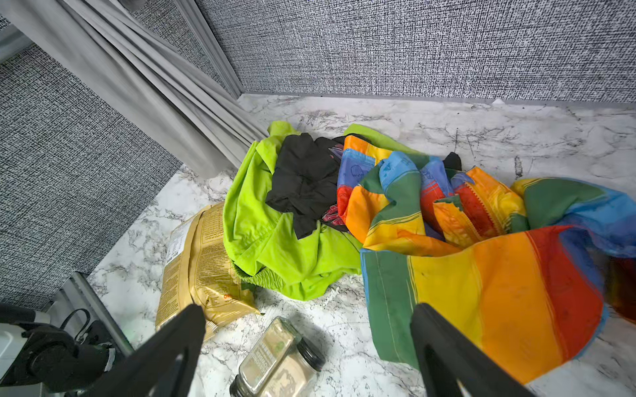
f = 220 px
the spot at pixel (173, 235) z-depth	485mm
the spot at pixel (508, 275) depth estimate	190mm
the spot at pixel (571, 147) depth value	355mm
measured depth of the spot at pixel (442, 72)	494mm
